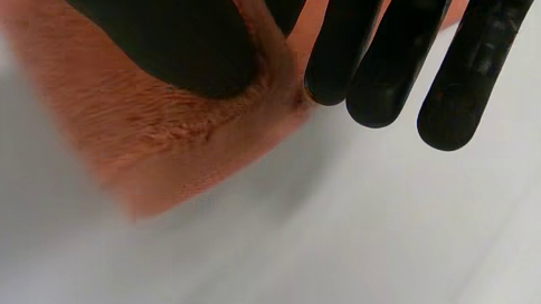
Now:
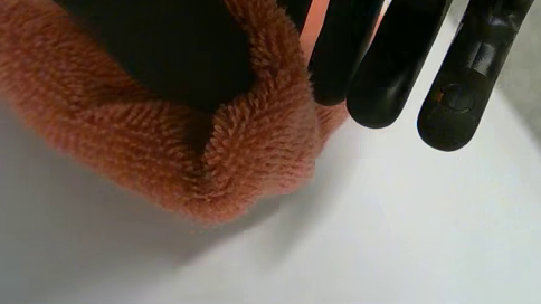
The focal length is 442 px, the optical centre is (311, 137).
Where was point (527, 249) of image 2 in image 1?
[539, 40]
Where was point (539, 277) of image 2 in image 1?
out of view
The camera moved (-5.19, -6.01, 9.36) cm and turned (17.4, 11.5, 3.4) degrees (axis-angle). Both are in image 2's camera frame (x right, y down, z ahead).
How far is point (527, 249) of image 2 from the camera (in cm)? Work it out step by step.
In image 1: (539, 40)
Lens distortion: small
With the camera's turn undone = (539, 40) rotated by (-17.4, -11.5, -3.4) degrees = (430, 169)
Disparity in x = 430 - 527 = -97 px
Pixels from centre = 430 - 311 = 119 px
Depth = (focal length * move right - pixels from centre * move ahead) / disparity = (442 * (-5.19) - 119 * 9.36) / (-97) = (-2293.98 - 1113.84) / (-97) = -3407.82 / (-97) = 35.1 cm
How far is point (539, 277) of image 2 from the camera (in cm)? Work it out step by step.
In image 1: out of view, so can't triangulate
Estimated depth ~ 34.5 cm
